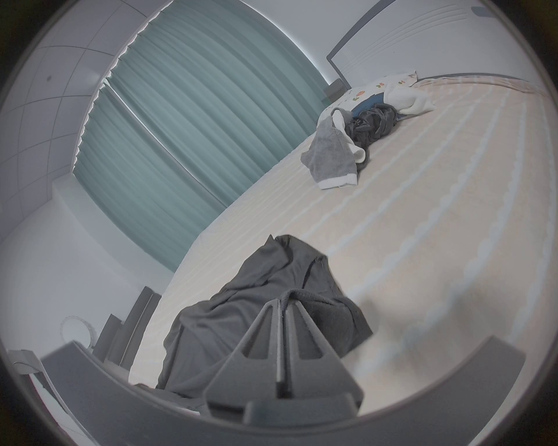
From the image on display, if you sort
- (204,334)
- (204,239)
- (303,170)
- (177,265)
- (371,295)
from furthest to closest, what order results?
1. (177,265)
2. (204,239)
3. (303,170)
4. (204,334)
5. (371,295)

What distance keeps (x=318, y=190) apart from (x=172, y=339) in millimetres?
607

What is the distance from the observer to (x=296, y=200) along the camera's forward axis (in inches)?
16.93

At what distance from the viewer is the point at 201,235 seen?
1276mm

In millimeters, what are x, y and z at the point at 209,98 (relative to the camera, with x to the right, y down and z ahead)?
(-675, -1216, 1131)

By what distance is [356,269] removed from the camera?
17.6 cm

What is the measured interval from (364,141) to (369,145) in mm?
24

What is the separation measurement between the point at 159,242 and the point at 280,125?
2.29m

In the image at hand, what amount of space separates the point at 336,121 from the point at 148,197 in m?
2.21

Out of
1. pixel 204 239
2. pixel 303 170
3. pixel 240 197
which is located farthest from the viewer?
pixel 240 197

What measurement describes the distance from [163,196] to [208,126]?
1.01m

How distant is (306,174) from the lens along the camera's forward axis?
21.07 inches

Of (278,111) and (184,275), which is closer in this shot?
(184,275)

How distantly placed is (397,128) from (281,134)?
127.2 centimetres

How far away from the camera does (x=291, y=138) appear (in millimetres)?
1413

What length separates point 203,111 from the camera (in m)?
1.19

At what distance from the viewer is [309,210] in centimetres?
35.1

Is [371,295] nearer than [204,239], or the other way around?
[371,295]

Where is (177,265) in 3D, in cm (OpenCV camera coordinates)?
(-168.0, 70.6, 216.5)

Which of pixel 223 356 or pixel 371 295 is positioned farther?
pixel 223 356

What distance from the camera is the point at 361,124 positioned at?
341 mm

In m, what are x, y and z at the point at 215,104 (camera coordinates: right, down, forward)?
(-0.617, -1.161, 1.168)

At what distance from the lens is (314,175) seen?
397 millimetres
